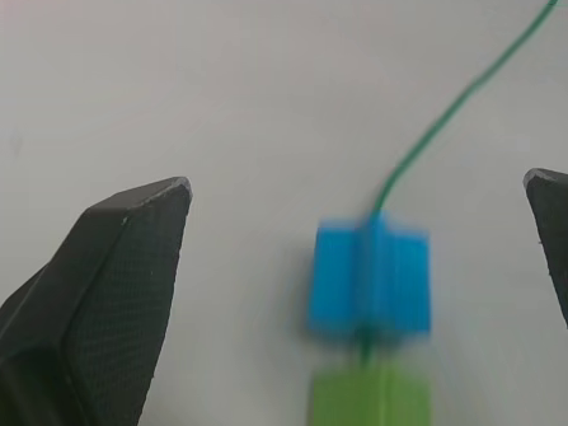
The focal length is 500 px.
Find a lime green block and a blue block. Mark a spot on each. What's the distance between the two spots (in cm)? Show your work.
Lime green block: at (367, 411), depth ≈ 11.9 cm
Blue block: at (371, 280), depth ≈ 13.3 cm
Offset across the image ≈ 2.8 cm
Depth offset = 13.3 - 11.9 = 1.4 cm
Straight-line distance = √(offset across the image² + depth offset²) = √(2.8² + 1.4²) = 3.1 cm
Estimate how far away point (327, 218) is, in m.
0.166
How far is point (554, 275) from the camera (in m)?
0.091
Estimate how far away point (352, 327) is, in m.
0.132
